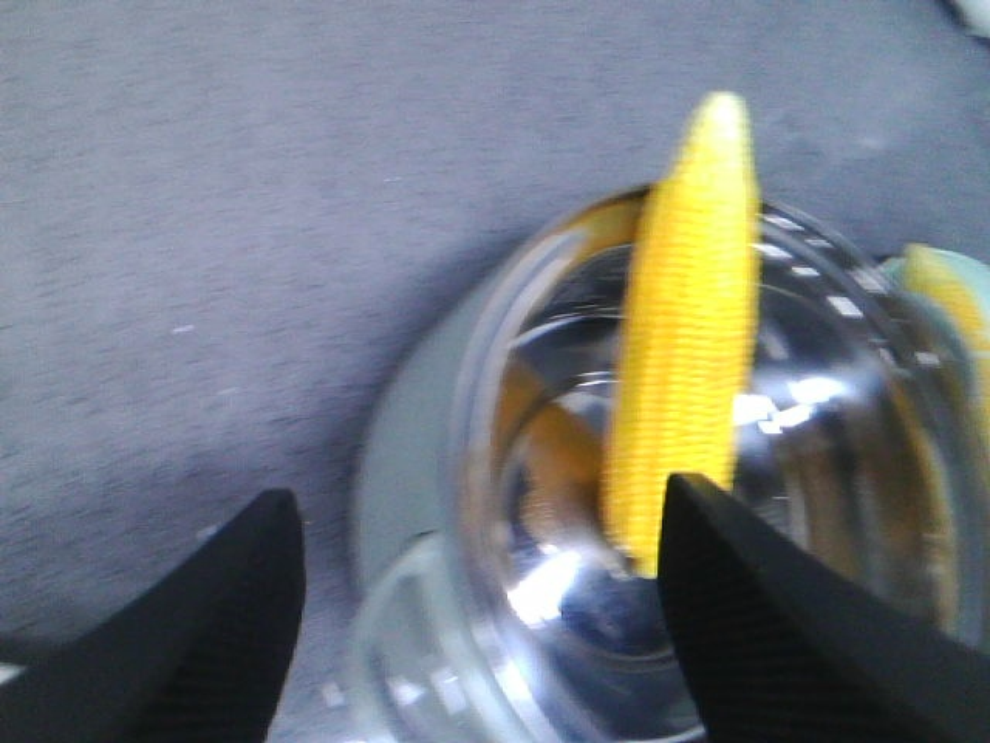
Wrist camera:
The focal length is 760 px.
To grasp the corn at pixel (x=689, y=328), the jaws have to slide right.
The axial distance from the jaws to the corn at pixel (x=689, y=328) is 15.3 cm.
